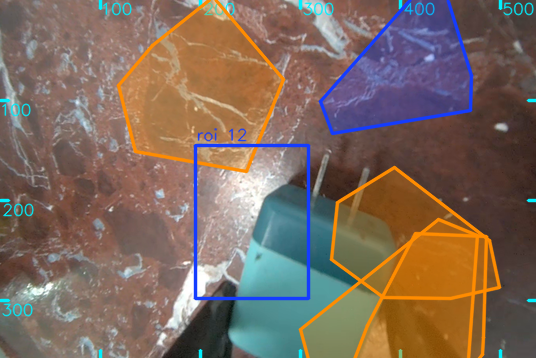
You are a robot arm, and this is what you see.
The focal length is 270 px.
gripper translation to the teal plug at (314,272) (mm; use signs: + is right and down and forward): 3, -25, -11
